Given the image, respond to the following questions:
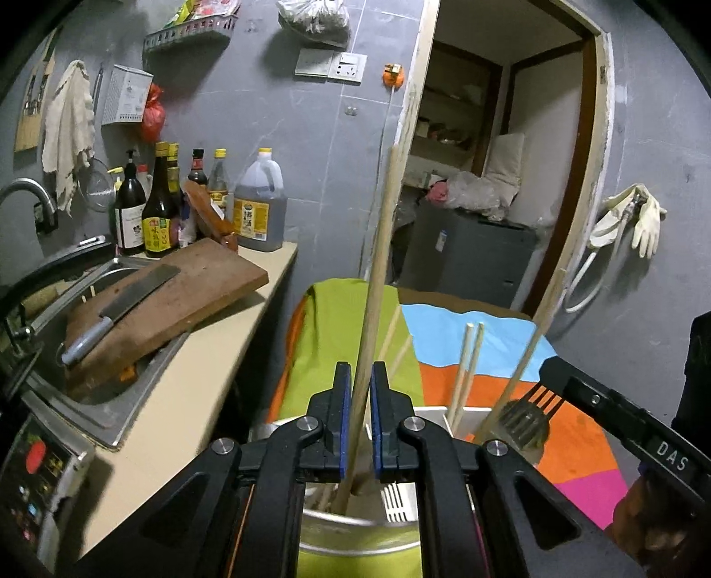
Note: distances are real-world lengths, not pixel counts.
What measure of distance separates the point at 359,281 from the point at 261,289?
201 millimetres

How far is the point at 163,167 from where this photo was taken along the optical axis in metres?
0.438

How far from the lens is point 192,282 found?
388mm

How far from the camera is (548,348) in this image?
1.501 ft

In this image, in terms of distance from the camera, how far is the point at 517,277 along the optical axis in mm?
1235

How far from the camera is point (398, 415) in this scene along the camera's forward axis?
8.5 centimetres

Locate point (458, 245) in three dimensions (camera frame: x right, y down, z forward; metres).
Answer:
(0.439, -0.236, 1.114)

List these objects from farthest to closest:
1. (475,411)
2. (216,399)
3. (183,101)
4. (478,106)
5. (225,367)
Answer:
(478,106)
(183,101)
(225,367)
(216,399)
(475,411)

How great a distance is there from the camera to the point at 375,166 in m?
0.641

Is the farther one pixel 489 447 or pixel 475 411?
pixel 475 411

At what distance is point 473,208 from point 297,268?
0.885m

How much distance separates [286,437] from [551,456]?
1.232 ft

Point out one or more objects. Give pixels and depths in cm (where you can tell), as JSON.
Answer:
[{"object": "bright patchwork cloth", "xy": [435, 337], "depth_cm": 42.2}, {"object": "dark fork", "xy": [529, 413], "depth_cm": 14.0}, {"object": "long wooden chopstick", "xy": [377, 266]}]

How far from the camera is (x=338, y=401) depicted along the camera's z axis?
0.089m

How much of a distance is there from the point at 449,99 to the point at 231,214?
5.983 ft

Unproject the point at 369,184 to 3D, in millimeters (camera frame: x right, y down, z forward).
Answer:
(33, -299, 665)

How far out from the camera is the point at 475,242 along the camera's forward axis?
1.112 metres

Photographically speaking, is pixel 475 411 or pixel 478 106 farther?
pixel 478 106
